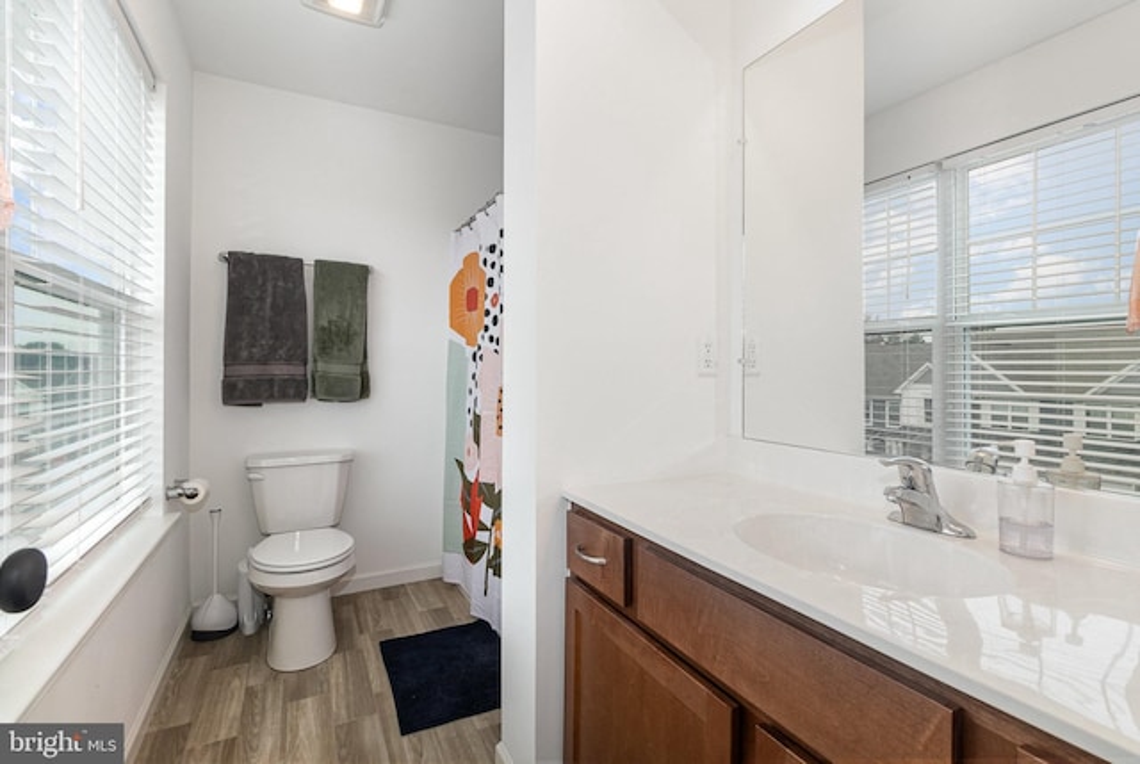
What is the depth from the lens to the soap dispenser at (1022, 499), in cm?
84.4
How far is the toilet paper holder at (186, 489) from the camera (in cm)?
191.2
